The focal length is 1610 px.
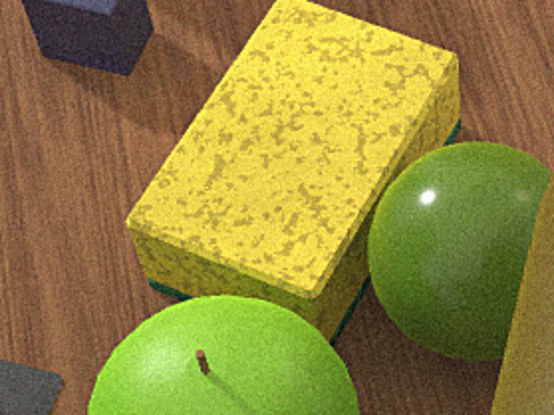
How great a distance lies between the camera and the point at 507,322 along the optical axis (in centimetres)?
47.8

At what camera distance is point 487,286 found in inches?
18.58

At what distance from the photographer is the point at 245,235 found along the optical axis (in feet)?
1.679

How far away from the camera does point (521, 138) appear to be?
571 mm

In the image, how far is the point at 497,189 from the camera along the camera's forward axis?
1.563 ft

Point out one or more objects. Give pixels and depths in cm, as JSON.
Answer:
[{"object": "block", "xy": [88, 10], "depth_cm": 58.0}, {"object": "ball", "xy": [457, 247], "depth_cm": 47.2}]

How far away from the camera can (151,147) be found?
58.7cm

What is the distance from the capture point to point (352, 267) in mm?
519

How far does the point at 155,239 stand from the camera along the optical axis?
51.8 cm

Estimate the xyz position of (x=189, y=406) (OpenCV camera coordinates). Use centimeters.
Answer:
(-2.4, 5.4, 44.4)
